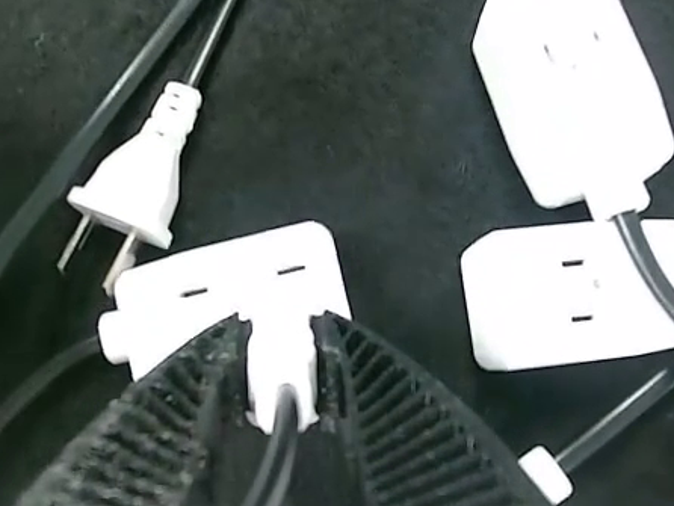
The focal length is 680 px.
The loose plug at pixel x=144, y=186 appears at a camera distance of 156 mm.
Measured from the camera, the surface at x=490, y=162 is 171 mm away.
Along the camera's viewing axis, the white socket at pixel x=225, y=284 is 153 mm out.
Along the camera's viewing axis, the surface at x=50, y=459 is 161 mm out.
From the lens, the surface at x=65, y=417 is about 162 mm away.
Measured from the camera, the surface at x=186, y=20 is 172 mm away.
The z-distance from the camera to the surface at x=295, y=127 is 171 mm.
